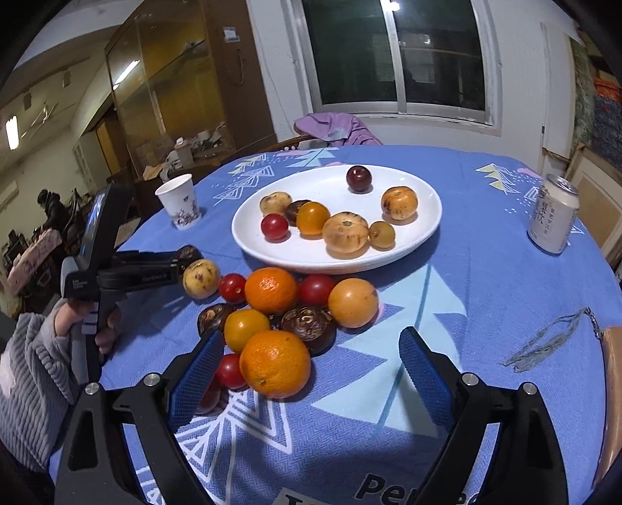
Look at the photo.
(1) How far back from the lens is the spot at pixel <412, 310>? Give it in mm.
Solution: 189mm or so.
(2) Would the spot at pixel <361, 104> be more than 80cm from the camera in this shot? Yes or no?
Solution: Yes.
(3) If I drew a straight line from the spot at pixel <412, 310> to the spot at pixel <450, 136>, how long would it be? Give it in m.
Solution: Best guess: 1.301m.
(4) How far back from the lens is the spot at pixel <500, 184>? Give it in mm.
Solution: About 325mm.
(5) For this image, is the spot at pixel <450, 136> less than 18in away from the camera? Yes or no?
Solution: No.
